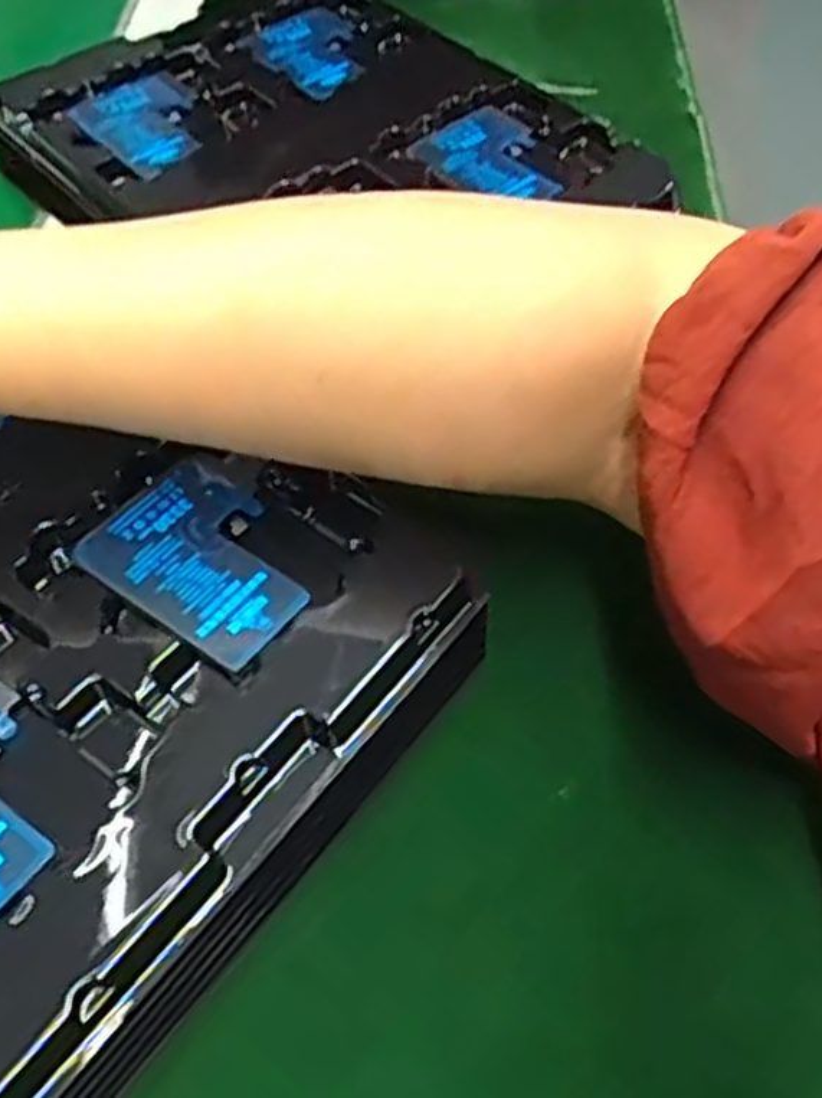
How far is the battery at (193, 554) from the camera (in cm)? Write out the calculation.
Edge pixels: (127, 503), (292, 620)
True size ≈ 6.6 cm
Apparent size = √((292 - 127)² + (620 - 503)²) = 202 px
Focal length ≈ 1000 px
Depth = focal length · true size / apparent size = 1000 · 6.6 / 202 = 32.7 cm
